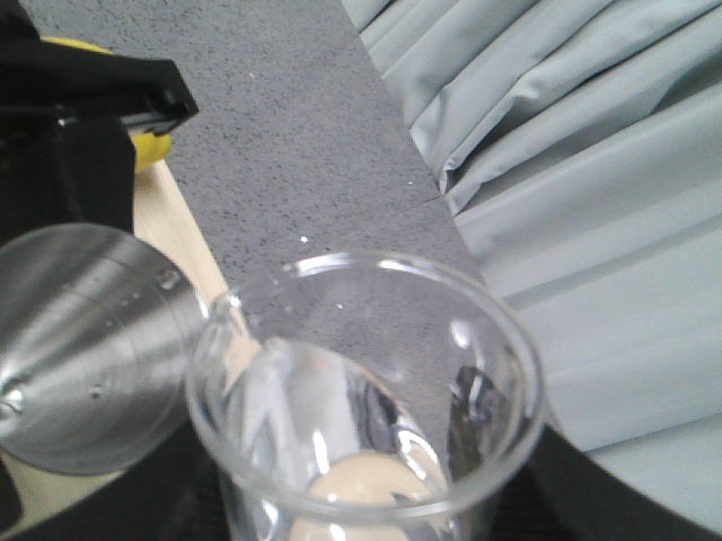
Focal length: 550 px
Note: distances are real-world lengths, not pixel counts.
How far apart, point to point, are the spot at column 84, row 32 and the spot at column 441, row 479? approximately 39.0 cm
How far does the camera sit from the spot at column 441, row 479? approximately 10.1 cm
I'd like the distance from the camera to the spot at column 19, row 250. approximately 10.5 cm
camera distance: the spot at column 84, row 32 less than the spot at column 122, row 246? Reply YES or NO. NO
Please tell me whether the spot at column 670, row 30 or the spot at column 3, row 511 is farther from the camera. the spot at column 670, row 30
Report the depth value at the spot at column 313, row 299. approximately 10.5 cm
